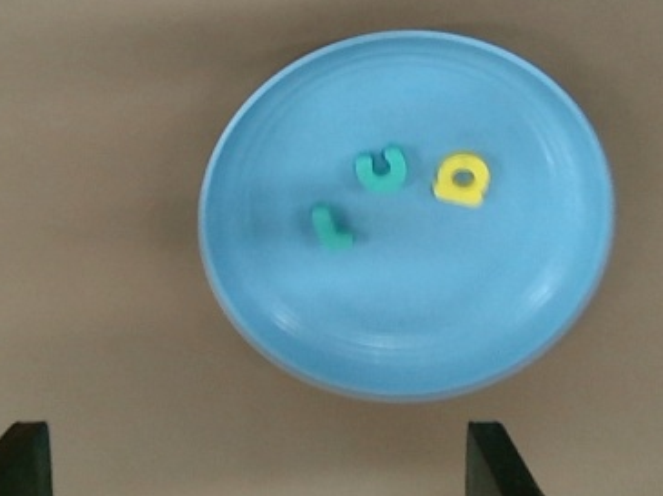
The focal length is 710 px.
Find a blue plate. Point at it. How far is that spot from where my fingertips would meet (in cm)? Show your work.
Where the fingertips would meet: pixel (261, 435), depth ≈ 16.4 cm
Blue plate: pixel (385, 289), depth ≈ 36.9 cm
Ahead = object depth − fingertip depth = 36.9 − 16.4 = 20.5 cm
Right of the fingertips ≈ 5.2 cm
Down from the fingertips ≈ 0.1 cm
Distance = √(ahead² + right² + down²) = √(20.5² + 5.2² + 0.1²) = 21.1 cm
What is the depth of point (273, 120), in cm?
33.3
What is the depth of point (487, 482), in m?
0.132
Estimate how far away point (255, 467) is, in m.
0.427
